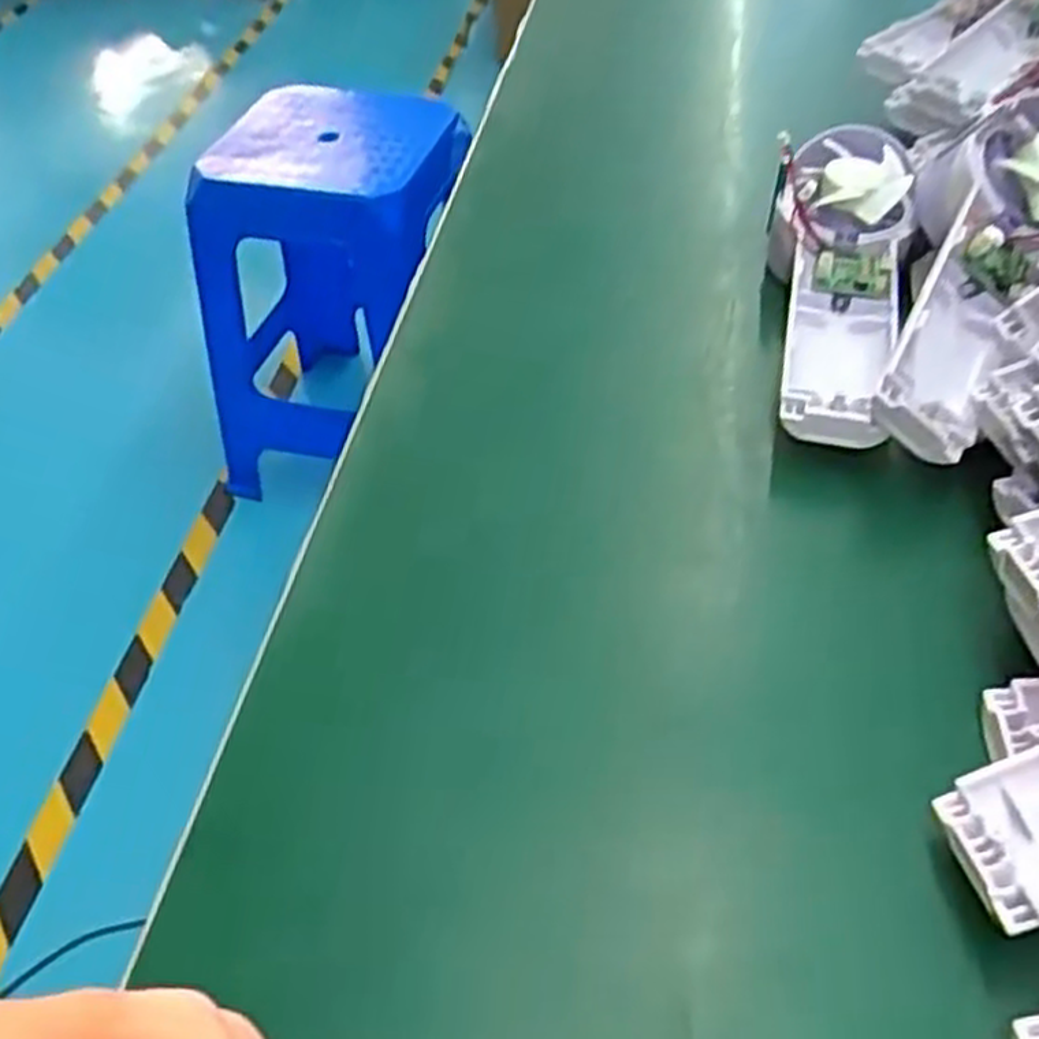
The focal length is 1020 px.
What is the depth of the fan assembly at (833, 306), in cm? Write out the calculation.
Edges: (855, 124), (815, 444)
Physical span ≈ 13.8 cm
Span in the image = √((855 − 815)² + (444 − 124)²) = 322 px
Depth = focal length × physical span ÷ span in the image = 1020 × 13.8 ÷ 322 = 43.7 cm
